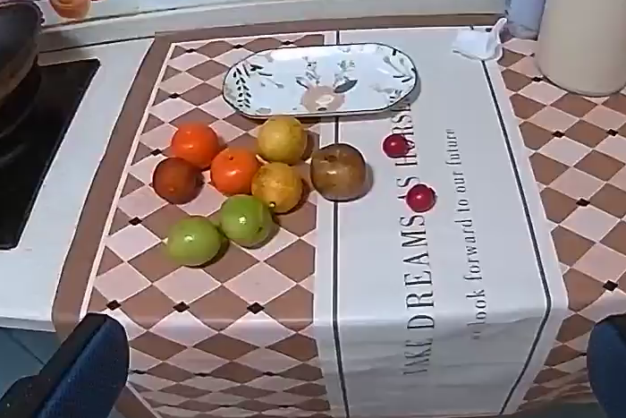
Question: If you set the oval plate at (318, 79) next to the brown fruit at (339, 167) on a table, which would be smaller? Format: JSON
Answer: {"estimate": "brown fruit"}

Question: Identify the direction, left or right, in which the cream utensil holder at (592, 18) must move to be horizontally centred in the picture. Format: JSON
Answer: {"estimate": "left"}

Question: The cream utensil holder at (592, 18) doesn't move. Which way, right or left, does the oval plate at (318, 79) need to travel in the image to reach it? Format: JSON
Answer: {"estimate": "right"}

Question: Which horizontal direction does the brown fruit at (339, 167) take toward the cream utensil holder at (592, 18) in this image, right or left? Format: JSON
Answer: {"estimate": "right"}

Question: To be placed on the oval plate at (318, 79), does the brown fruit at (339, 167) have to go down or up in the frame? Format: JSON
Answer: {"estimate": "up"}

